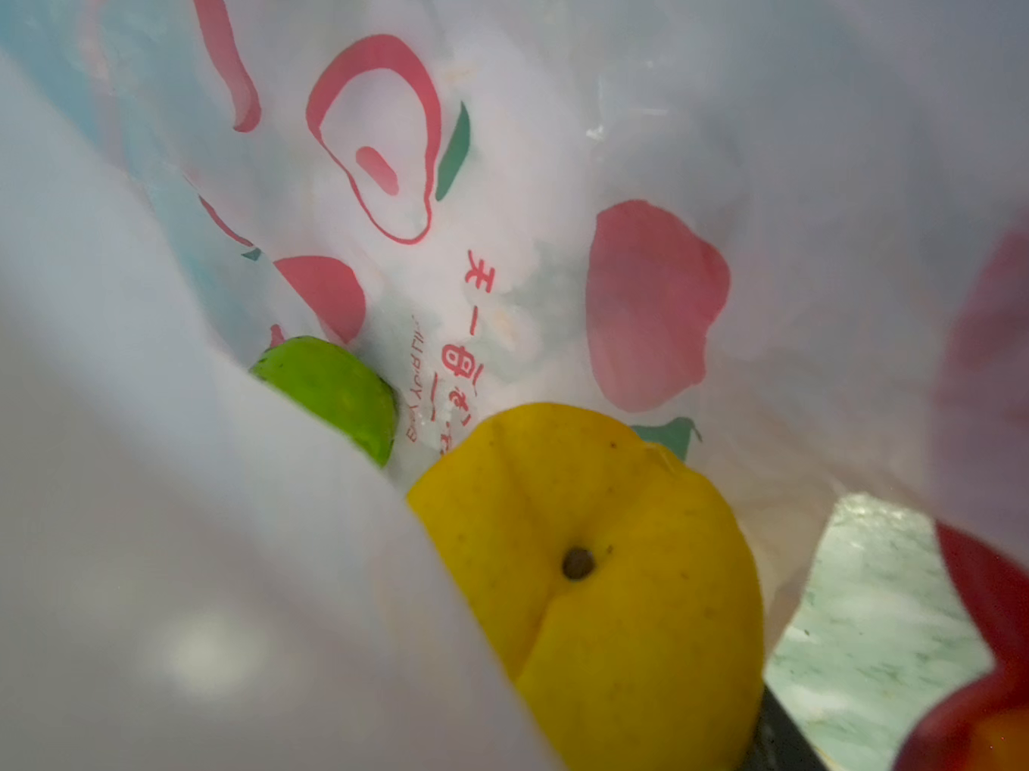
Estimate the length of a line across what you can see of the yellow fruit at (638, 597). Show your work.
Actual size ~ 4.0 cm
Opposite edges: (507, 673), (743, 538)
Size in the image = sqrt((743 - 507)**2 + (673 - 538)**2) = 272 px
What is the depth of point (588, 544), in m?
0.081
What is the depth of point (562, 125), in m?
0.118
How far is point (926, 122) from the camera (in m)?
0.084
